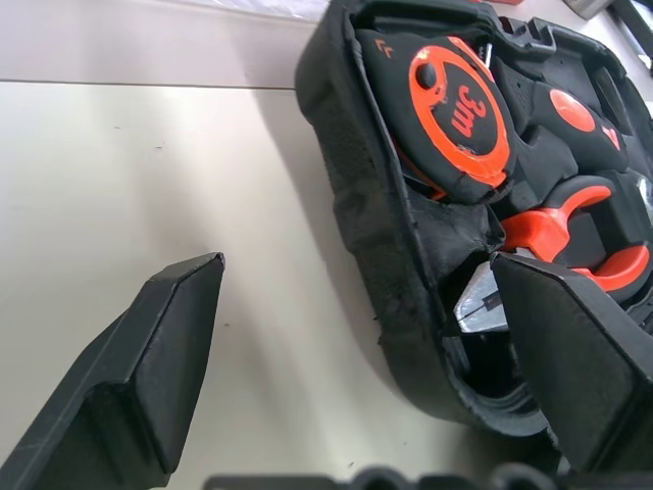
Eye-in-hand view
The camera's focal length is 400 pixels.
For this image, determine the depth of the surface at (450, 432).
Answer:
12.8 cm
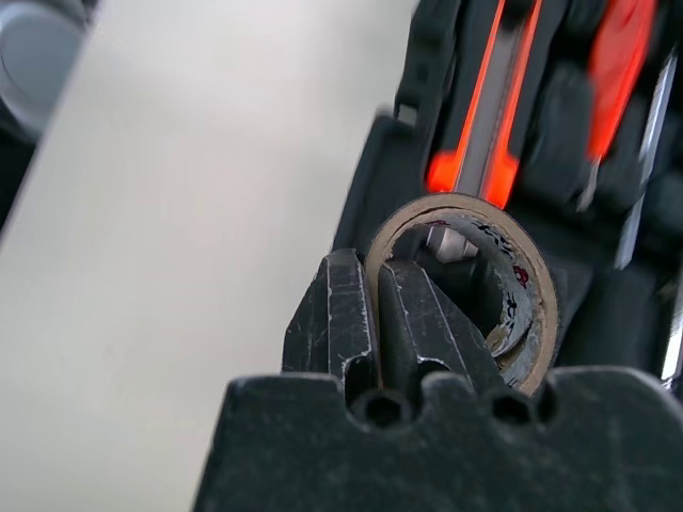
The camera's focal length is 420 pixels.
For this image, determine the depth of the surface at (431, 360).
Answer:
6.3 cm
